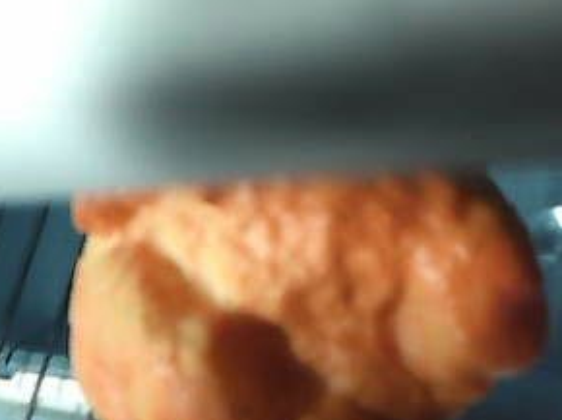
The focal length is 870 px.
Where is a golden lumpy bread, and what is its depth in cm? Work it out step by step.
Location: (274, 331)
Endpoints: (79, 377), (534, 359)
Size in pixels = √((534 − 79)² + (377 − 359)²) = 455 px
Actual size ≈ 4.5 cm
Distance from the camera = focal length × actual size / size in pixels = 870 × 4.5 / 455 = 8.6 cm
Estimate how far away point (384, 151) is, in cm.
8.0
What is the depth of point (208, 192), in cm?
8.6
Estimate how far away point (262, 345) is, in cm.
8.2
